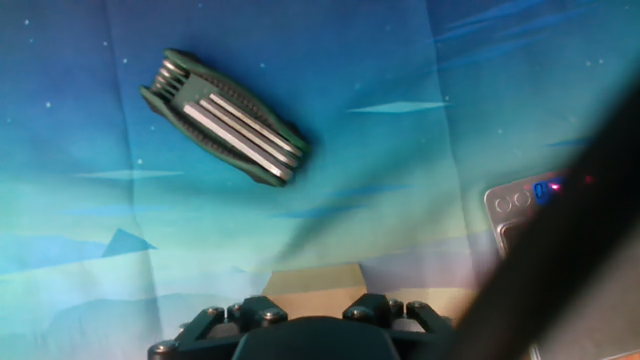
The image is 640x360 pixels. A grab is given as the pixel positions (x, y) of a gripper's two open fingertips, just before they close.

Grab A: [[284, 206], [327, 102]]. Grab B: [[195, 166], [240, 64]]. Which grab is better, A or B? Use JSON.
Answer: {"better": "B", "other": "slips"}

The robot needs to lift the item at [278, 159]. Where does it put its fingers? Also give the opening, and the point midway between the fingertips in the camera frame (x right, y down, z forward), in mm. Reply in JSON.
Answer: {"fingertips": [[197, 164], [260, 77]], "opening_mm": 71, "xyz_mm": [-62, -36, 297]}

